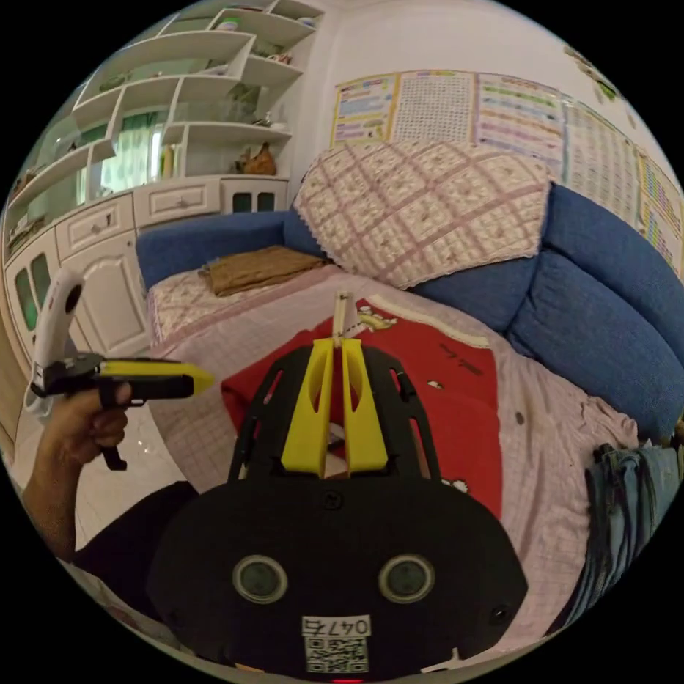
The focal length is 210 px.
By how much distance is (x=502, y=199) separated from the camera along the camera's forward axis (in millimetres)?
752

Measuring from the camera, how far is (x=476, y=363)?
0.756 meters

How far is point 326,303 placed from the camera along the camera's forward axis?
1079 millimetres

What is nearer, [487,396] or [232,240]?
[487,396]

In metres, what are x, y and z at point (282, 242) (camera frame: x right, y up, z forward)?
(-0.586, 0.974, 1.864)

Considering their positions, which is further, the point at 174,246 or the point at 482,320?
the point at 174,246

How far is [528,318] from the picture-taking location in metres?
0.830

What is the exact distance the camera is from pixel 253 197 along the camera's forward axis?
202.9cm

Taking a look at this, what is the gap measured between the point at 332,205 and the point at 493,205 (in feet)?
3.653

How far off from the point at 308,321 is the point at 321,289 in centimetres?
33.2

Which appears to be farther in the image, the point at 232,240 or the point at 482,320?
the point at 232,240

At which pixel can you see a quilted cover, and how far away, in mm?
(426,199), 992 mm

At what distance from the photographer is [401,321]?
0.973 m

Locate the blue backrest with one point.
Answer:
(602,295)

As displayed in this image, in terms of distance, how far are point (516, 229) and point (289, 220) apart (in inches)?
69.38

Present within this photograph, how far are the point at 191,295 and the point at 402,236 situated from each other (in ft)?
4.434

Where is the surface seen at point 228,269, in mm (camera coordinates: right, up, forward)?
(-843, 536, 1362)

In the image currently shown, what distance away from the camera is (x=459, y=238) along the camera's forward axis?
930 mm

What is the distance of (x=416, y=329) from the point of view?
0.926 meters
